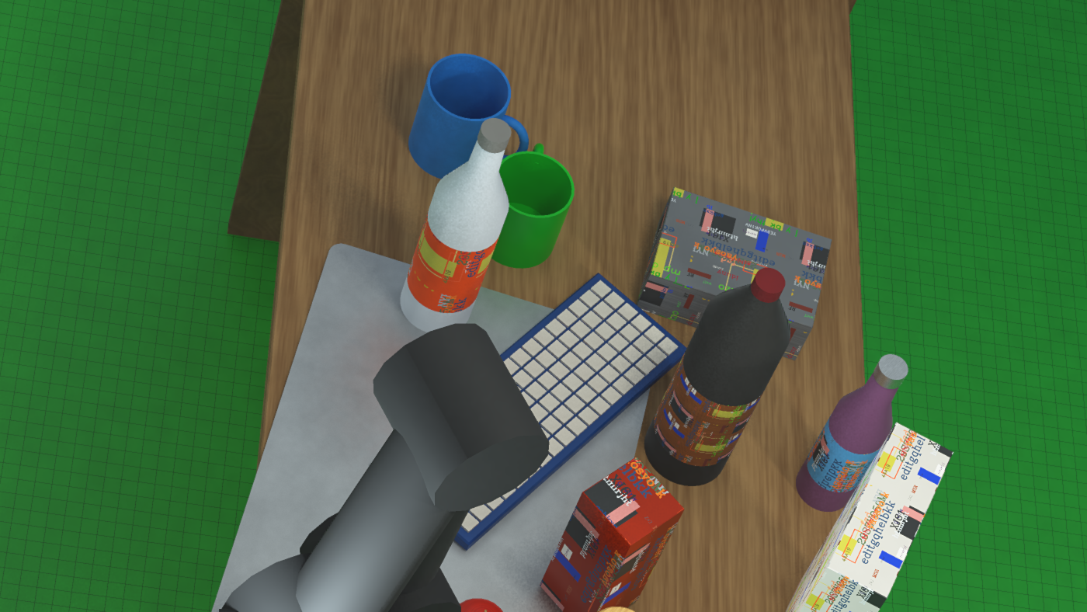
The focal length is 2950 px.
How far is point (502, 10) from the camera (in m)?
3.355
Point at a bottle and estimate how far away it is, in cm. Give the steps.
Location: (719, 381)
Edges: (683, 355), (762, 395)
Apparent size = √((762 - 683)² + (395 - 355)²) = 89 px
Physical size ≈ 8.7 cm
Depth = focal length · physical size / apparent size = 2950 · 8.7 / 89 = 288.4 cm
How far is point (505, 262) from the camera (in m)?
3.147
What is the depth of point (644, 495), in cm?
280.1
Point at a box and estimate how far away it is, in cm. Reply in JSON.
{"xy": [728, 258], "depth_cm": 314.2}
